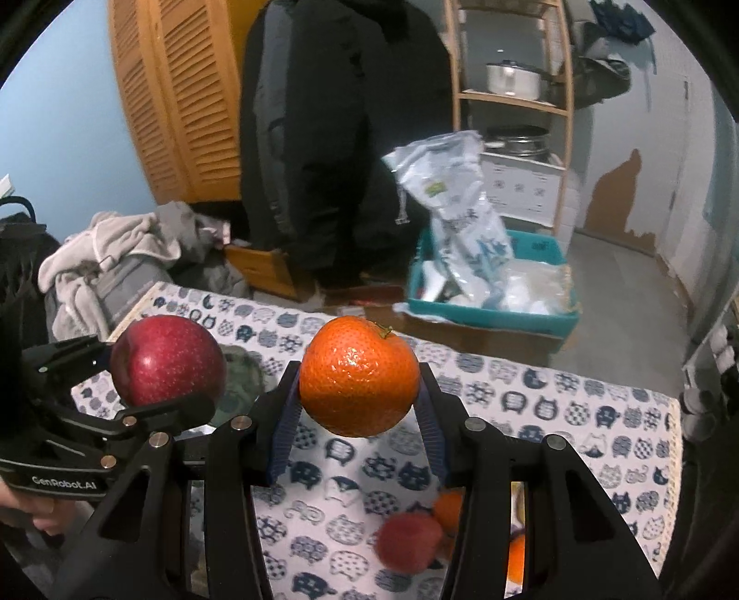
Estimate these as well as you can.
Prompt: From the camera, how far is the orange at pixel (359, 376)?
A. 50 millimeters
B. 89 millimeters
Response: B.

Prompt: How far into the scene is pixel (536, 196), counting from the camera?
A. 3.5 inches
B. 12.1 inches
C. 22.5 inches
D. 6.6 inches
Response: C.

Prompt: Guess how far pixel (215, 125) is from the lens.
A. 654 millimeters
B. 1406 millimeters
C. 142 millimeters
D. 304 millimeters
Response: A.

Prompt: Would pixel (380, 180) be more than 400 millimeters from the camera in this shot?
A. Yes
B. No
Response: A.

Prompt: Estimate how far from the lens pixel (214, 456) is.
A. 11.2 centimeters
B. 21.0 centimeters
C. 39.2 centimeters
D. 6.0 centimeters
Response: D.

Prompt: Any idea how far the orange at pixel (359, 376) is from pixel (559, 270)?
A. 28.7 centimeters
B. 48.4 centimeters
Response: B.

